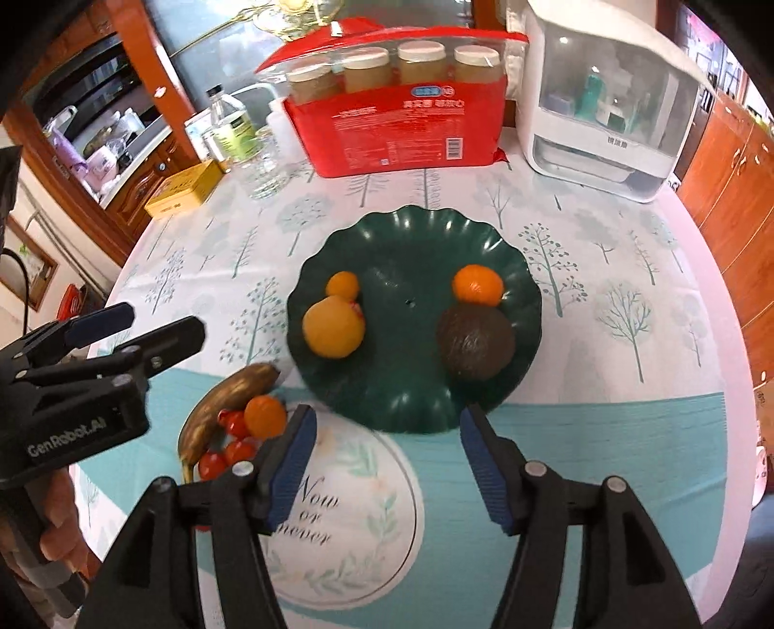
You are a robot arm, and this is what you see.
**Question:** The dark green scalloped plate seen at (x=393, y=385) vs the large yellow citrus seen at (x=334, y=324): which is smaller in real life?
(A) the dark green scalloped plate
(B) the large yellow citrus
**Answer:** B

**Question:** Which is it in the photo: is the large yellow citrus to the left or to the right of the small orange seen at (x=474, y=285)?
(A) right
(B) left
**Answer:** B

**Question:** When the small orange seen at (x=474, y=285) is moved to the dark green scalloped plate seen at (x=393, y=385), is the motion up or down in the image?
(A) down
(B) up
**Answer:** A

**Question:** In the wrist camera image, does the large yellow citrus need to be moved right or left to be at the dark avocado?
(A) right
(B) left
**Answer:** A

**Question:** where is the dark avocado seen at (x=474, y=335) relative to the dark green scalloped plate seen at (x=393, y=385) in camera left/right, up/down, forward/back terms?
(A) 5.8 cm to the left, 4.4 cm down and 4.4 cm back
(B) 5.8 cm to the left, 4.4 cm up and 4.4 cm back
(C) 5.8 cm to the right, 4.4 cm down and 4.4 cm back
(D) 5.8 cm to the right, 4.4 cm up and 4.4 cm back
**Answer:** D

